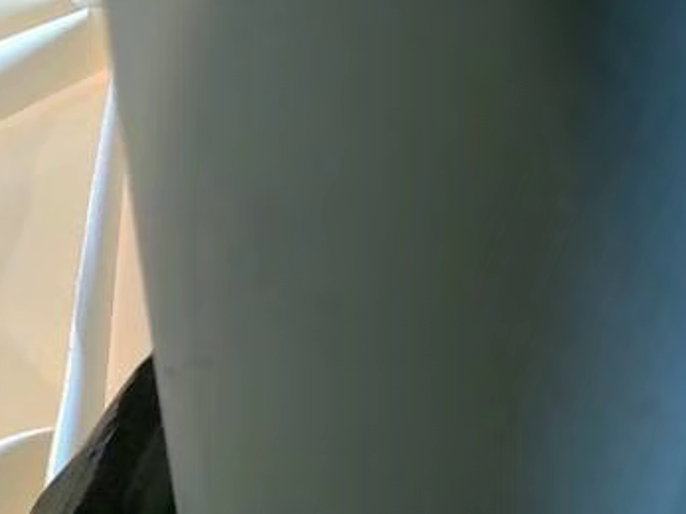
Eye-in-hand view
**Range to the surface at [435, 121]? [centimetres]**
Approximately 4.5 cm

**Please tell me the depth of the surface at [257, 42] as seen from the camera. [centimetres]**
Approximately 4.8 cm

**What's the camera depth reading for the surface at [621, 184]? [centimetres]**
Approximately 4.5 cm

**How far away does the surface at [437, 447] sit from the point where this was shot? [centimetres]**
Approximately 5.3 cm

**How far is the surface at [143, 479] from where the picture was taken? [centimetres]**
Approximately 6.3 cm

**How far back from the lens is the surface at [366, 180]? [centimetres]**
Approximately 4.8 cm

